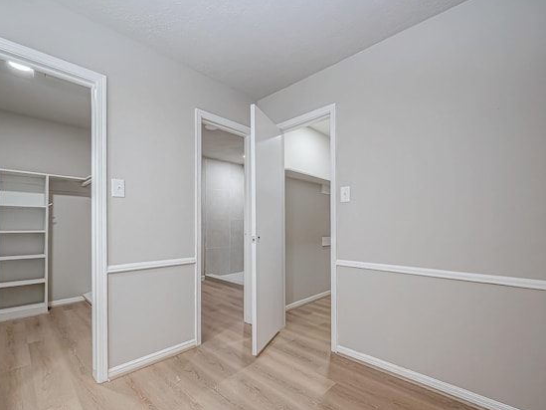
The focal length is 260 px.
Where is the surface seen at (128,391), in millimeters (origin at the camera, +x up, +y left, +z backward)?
(-1215, 946, -1646)

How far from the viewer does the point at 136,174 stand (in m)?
1.94

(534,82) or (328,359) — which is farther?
(328,359)

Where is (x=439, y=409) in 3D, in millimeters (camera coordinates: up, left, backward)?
(-1202, -971, -1582)

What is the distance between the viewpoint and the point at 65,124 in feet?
11.3

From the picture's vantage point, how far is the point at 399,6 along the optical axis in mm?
1710

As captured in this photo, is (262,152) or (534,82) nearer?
(534,82)

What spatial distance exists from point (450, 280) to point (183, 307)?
2.03 meters

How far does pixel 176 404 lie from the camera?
5.07ft

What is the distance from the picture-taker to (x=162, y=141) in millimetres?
2107

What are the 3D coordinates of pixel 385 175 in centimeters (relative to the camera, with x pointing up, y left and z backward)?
(23, -86, -203)

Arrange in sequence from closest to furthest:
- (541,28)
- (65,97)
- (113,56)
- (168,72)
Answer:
(541,28) → (113,56) → (168,72) → (65,97)

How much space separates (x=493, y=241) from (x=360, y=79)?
151 cm

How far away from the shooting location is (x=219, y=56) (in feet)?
7.12

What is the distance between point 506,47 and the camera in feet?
5.15

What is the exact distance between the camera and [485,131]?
1634mm

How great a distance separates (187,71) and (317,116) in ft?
4.20

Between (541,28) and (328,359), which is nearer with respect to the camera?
(541,28)

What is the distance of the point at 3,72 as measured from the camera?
2.19 meters

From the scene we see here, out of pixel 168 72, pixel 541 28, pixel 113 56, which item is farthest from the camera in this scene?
pixel 168 72

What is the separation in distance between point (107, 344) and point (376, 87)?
278 cm

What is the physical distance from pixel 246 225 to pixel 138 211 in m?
1.33

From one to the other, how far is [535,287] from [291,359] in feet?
5.32
